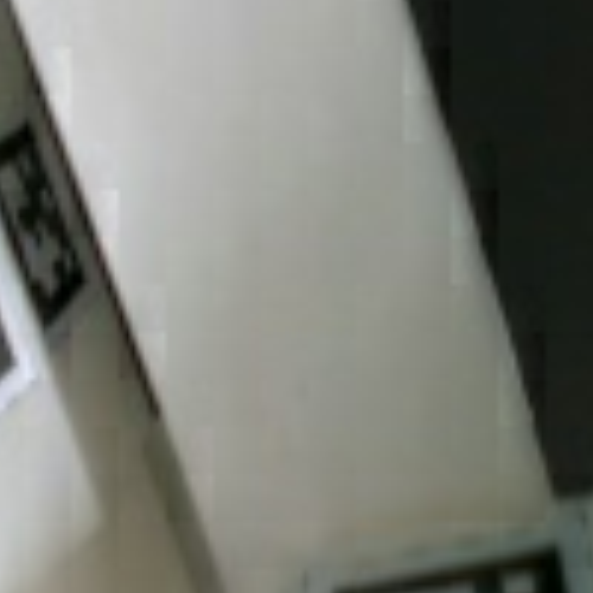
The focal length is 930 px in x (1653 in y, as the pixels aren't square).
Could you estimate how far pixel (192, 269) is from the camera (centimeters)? Estimated at 9.1 centimeters.
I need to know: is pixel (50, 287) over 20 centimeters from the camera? No.
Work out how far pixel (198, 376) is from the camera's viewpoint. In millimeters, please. 92 millimeters, roughly.
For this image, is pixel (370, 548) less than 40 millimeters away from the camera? No.
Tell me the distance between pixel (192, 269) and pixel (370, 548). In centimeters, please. roughly 2.3 centimeters
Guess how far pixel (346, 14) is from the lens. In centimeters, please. Roughly 8.7 centimeters from the viewpoint.
